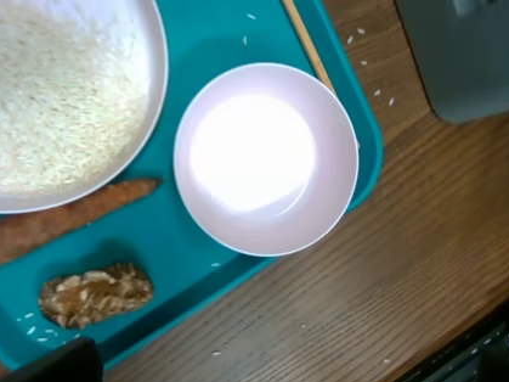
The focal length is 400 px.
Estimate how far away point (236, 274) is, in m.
0.29
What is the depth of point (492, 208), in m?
0.37
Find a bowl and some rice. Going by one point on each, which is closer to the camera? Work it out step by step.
Bowl: at (266, 157), depth ≈ 29.1 cm
Rice: at (23, 84), depth ≈ 23.4 cm
Compare the depths: 23.4 < 29.1
Closer: rice
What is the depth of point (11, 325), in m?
0.25
